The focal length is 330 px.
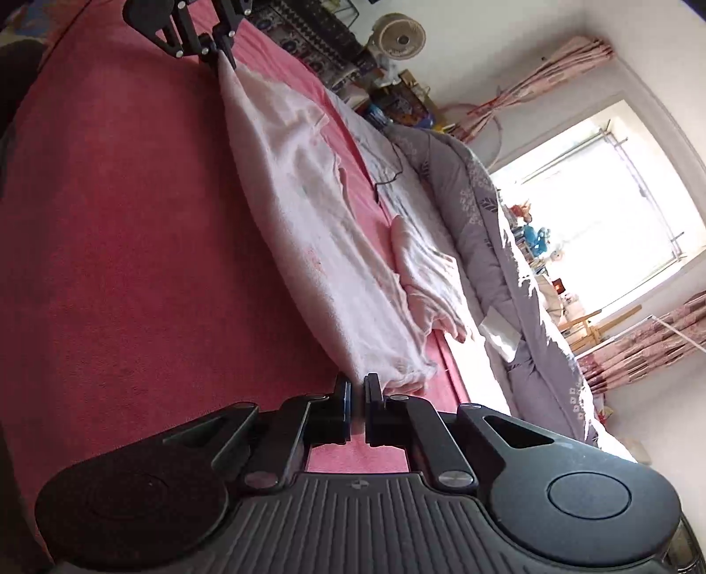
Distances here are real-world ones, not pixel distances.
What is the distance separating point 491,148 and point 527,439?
283.0cm

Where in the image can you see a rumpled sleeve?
(422, 273)

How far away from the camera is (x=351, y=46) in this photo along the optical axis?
1.334m

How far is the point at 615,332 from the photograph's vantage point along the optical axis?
6.326ft

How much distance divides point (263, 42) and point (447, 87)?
2.414 m

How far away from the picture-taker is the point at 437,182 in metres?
1.106

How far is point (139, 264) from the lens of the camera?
13.7 centimetres

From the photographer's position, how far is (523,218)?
2853 millimetres

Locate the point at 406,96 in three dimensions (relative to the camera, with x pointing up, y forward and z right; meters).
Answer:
(1.388, 1.864, 0.307)

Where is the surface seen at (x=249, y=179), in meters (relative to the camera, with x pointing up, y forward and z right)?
(0.081, 0.193, -0.071)

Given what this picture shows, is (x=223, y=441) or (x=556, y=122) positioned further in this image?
(x=556, y=122)

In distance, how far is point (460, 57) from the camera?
6.388ft

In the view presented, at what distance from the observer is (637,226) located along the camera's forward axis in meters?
2.265

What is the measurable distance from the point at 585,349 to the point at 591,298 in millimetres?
815

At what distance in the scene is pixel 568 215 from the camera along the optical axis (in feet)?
8.857

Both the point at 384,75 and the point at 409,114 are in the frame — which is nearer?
the point at 384,75

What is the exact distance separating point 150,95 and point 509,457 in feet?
0.985

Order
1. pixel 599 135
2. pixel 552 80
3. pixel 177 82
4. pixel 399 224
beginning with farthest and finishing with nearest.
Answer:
pixel 599 135
pixel 552 80
pixel 399 224
pixel 177 82
